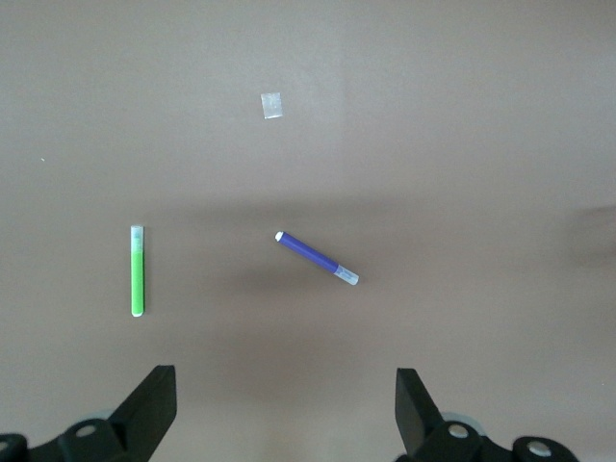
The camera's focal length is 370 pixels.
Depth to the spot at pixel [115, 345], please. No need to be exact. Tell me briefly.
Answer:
55 cm, roughly.
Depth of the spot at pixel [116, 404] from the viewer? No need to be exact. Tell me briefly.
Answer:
I'd estimate 57 cm.
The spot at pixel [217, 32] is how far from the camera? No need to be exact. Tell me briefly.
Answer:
The spot at pixel [217, 32] sits about 45 cm away.
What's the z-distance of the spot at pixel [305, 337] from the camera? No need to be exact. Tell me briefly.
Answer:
Maybe 56 cm.
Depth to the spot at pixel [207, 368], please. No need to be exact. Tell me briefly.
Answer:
Roughly 57 cm from the viewpoint.
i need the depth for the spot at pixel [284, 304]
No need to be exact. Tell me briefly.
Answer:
54 cm or so.
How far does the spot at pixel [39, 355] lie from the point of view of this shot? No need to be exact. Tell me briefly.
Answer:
That's 55 cm.
